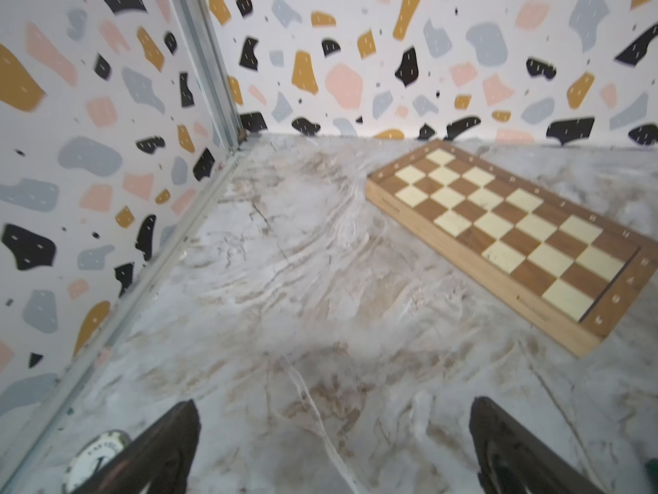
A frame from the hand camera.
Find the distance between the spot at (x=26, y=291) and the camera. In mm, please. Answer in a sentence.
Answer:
From the lens, the spot at (x=26, y=291) is about 252 mm away.
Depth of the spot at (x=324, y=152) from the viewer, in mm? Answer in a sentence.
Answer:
Seen from the camera, the spot at (x=324, y=152) lies at a depth of 405 mm.
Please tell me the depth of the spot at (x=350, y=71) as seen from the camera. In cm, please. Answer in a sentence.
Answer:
The spot at (x=350, y=71) lies at roughly 40.3 cm from the camera.
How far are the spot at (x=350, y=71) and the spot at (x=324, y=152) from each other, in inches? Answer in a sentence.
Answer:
The distance from the spot at (x=350, y=71) to the spot at (x=324, y=152) is 4.5 in.
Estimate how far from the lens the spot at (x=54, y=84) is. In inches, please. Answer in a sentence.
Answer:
Along the camera's viewing axis, the spot at (x=54, y=84) is 10.5 in out.
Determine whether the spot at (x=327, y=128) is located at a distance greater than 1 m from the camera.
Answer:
No.
